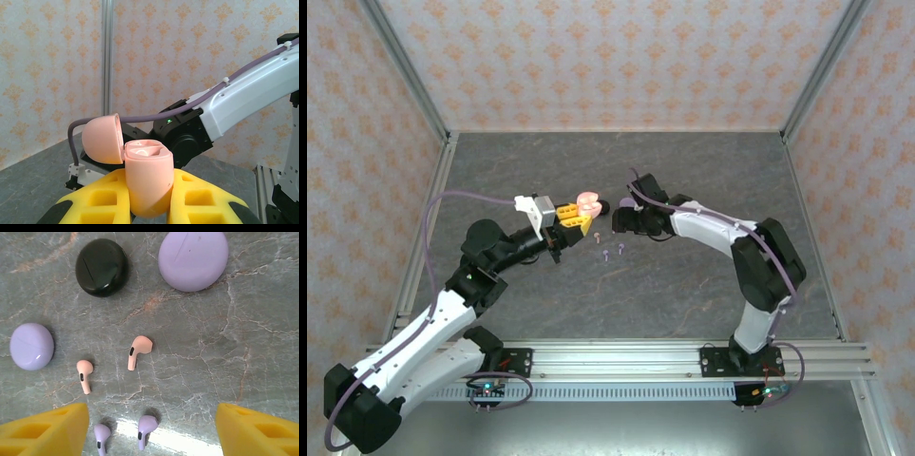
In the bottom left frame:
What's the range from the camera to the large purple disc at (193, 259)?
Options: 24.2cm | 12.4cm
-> 12.4cm
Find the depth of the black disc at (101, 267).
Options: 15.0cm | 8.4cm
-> 15.0cm
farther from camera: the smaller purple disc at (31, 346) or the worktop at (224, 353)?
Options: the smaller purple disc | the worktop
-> the smaller purple disc
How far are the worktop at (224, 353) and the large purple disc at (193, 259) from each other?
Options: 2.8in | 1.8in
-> 2.8in
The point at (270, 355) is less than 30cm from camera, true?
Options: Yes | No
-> Yes
